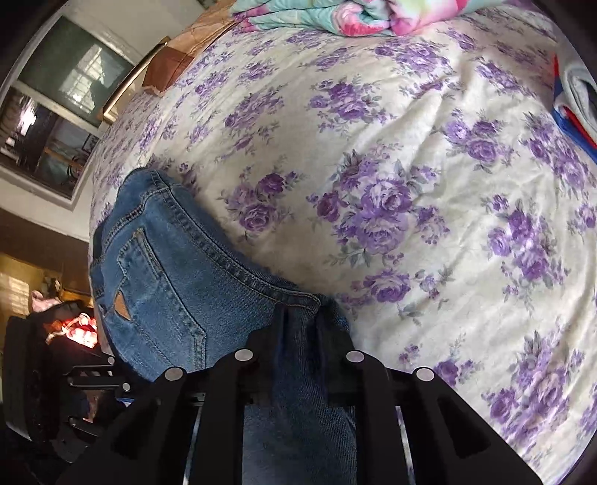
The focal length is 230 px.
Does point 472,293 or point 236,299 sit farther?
point 236,299

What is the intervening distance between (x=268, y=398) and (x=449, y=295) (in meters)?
0.096

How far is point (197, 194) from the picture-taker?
0.590 feet

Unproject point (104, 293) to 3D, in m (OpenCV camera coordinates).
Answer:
(-0.176, 0.035, 0.150)

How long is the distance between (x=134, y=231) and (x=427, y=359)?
0.214 meters

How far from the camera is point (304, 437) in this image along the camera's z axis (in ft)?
0.285

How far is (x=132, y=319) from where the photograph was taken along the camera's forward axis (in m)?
0.139

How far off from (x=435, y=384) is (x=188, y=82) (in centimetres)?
49.7

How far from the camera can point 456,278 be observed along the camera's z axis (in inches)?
3.82

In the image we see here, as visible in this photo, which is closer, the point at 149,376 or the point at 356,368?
the point at 356,368

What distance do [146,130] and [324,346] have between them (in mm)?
466

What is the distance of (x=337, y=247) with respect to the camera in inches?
5.04

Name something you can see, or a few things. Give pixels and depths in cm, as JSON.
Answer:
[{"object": "jeans", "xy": [168, 283], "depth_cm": 13.4}]

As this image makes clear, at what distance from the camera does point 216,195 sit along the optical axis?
0.166 metres

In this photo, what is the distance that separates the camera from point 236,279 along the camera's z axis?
13.0cm

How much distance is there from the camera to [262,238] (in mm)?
147

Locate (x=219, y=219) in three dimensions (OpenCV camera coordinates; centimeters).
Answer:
(-5.9, -2.6, 15.9)

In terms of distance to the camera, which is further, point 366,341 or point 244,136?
point 244,136
